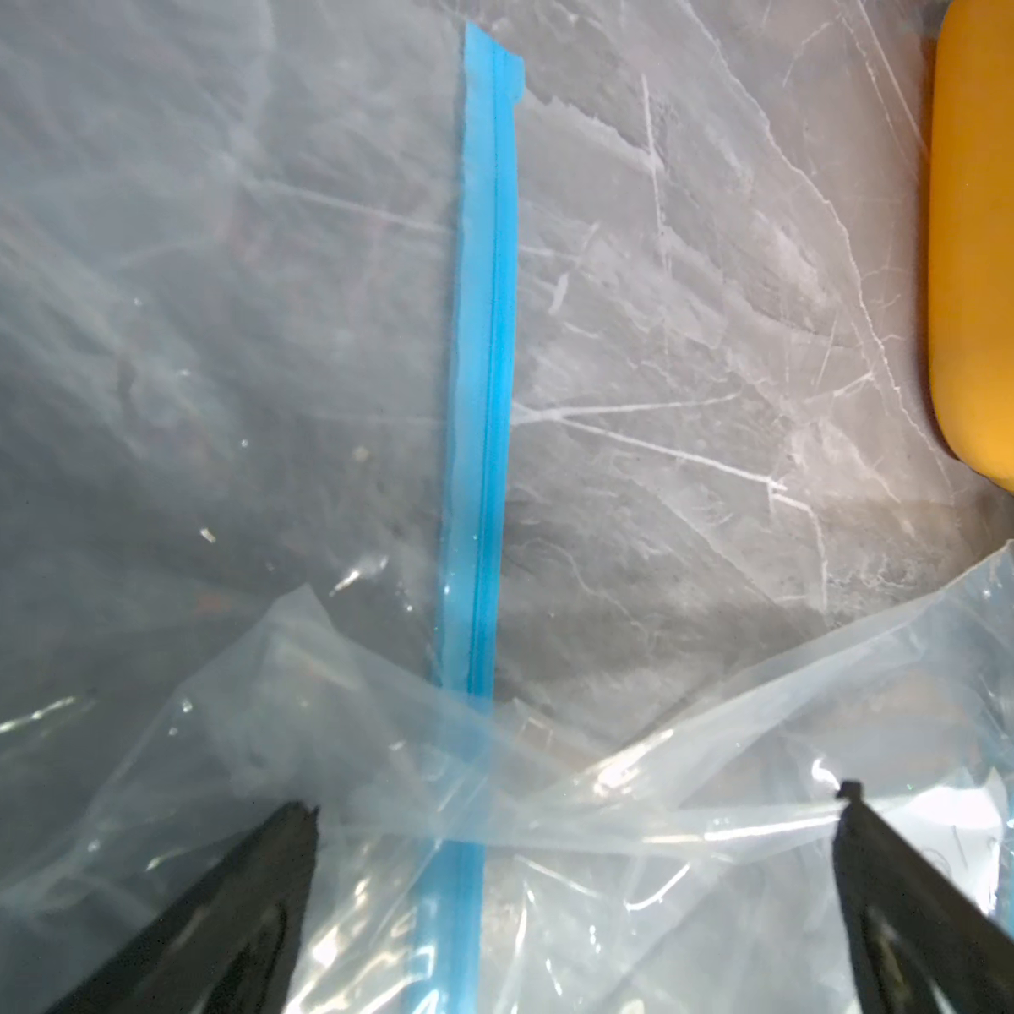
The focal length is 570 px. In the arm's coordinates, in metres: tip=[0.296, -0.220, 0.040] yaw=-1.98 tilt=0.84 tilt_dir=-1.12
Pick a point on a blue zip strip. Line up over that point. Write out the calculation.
Blue zip strip: pixel (466, 878)
Going straight down, the gripper lands at: (500, 783)
Offset right in the picture ≈ -0.006 m
Offset up in the picture ≈ -0.016 m
Picture right, in the arm's axes = (cos(yaw), sin(yaw)) = (cos(-1.98), sin(-1.98)) = (-0.398, -0.917)
Picture up, in the arm's axes = (-sin(yaw), cos(yaw)) = (0.917, -0.398)
Move = offset right × picture right + offset up × picture up = -0.006 × (-0.398, -0.917) + (-0.016) × (0.917, -0.398) = (-0.012, 0.012) m
Target = tip + move = (0.296, -0.220) + (-0.012, 0.012) = (0.284, -0.208) m
Distance to move = √((-0.012)² + 0.012²) = 0.017 m
Lined up to begin with (within 0.02 m)? 0.017 < 0.02, so yes
